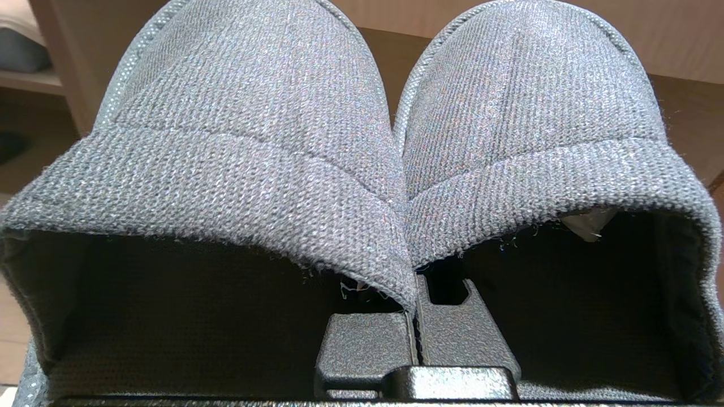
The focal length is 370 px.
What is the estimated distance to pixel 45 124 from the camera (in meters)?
1.118

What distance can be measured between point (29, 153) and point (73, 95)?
563mm

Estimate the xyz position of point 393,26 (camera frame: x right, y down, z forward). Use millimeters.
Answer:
(45, -267, 550)

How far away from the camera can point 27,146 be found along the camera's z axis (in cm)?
103.2

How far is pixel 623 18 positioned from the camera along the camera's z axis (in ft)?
1.682

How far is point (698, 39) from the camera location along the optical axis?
1.718 ft

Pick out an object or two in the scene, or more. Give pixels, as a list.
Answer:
- grey knit slippers (254, 141)

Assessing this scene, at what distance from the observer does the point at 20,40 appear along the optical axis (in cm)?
62.6

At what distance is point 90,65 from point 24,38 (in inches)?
4.33

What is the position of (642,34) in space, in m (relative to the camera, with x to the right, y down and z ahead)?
(0.404, -0.245, 0.524)

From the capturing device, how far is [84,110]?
0.663 metres

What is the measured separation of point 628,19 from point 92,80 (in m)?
0.882

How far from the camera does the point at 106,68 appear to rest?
68.2 centimetres

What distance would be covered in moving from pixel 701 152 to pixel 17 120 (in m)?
1.781

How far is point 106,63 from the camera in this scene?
26.82 inches
